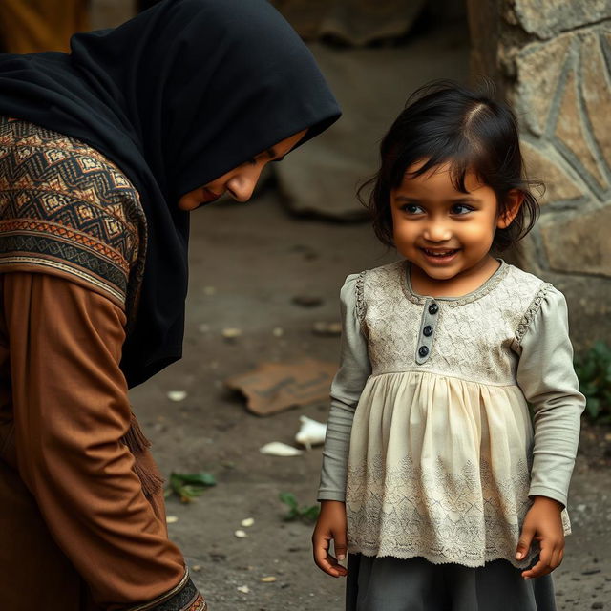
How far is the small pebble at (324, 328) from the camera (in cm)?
544.1
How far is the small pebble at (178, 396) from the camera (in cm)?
480.5
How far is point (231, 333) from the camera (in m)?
5.52
